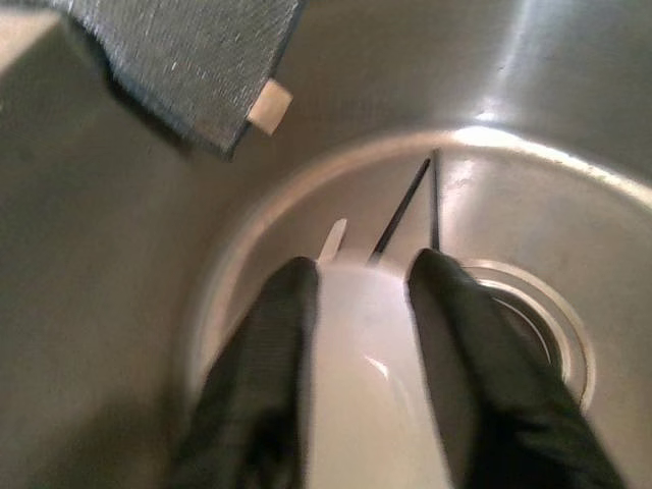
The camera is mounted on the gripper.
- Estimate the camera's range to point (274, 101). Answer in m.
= 0.245
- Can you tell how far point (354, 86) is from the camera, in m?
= 0.282
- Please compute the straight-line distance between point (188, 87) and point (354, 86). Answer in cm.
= 12.6
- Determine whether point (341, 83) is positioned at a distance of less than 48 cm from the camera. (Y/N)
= Y
